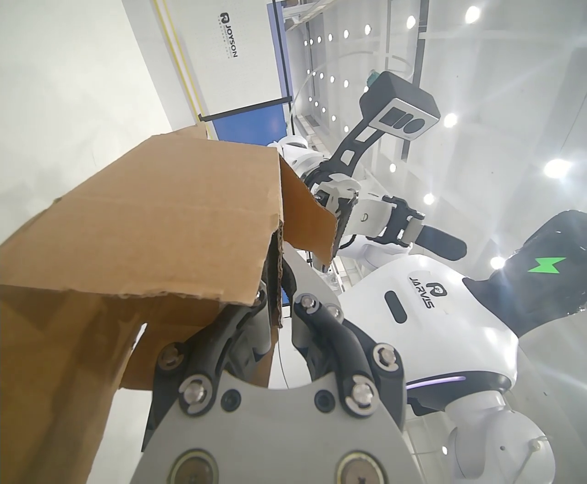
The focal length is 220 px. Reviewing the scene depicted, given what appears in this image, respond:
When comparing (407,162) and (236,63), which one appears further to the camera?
(407,162)

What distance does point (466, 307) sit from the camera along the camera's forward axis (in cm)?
37.3

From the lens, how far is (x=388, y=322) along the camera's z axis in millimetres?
405

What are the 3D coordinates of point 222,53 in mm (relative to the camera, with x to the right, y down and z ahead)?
(-629, -2089, 2272)

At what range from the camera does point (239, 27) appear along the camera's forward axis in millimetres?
2126

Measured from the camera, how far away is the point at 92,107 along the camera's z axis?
12.35 inches

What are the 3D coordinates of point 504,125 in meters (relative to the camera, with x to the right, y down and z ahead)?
(3.463, -1.866, 3.099)

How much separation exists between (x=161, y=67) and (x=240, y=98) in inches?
34.17

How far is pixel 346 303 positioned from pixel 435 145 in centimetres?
533.2

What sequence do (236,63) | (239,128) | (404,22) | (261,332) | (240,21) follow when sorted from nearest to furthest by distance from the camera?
(261,332)
(240,21)
(236,63)
(239,128)
(404,22)

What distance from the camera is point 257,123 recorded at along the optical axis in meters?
2.766

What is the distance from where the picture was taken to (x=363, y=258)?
62.2 centimetres

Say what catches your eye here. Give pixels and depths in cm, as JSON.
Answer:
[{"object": "blue panel", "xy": [251, 119], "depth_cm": 273.5}, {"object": "plain white wall", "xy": [69, 68], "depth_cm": 27.1}]

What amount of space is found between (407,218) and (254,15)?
2.987m

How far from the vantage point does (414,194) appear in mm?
5141

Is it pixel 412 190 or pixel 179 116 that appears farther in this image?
pixel 412 190

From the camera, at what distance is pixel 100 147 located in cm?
32.3

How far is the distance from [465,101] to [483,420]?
512.8cm
